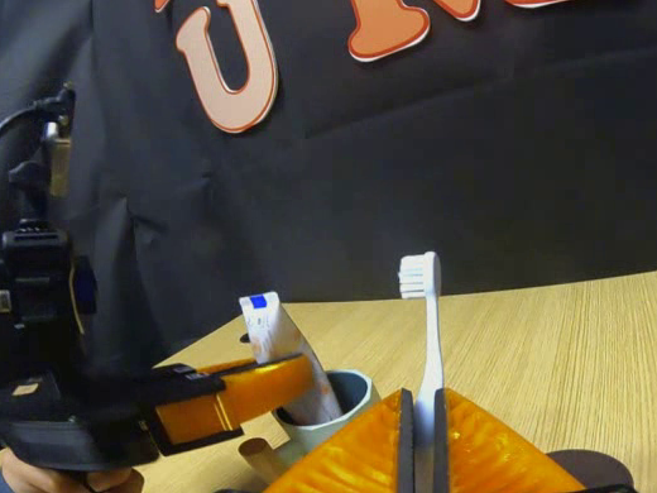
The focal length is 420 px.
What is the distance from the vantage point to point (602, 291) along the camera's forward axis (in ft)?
1.527

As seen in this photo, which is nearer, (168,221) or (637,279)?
(637,279)

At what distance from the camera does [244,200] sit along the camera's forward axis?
831mm

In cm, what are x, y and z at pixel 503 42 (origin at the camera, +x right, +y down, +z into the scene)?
(19.9, -27.9, 39.4)

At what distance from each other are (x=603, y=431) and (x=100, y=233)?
121.3 centimetres

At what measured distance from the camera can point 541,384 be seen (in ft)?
1.205

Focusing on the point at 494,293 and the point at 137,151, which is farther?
the point at 137,151

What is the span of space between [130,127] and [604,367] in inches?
46.47

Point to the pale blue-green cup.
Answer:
(353, 396)

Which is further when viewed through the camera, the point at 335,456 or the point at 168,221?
the point at 168,221

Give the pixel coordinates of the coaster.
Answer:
[588, 465]

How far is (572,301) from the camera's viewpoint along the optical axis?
480mm

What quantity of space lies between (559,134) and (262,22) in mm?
535

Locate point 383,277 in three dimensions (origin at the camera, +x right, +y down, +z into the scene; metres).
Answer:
(0.095, 0.062, 0.701)

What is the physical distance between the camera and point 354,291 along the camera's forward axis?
2.498 feet

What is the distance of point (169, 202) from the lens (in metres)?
0.979

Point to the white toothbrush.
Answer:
[428,336]

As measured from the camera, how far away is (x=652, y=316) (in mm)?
366

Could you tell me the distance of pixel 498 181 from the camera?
0.492 meters

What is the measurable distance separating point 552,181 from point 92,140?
3.852 ft
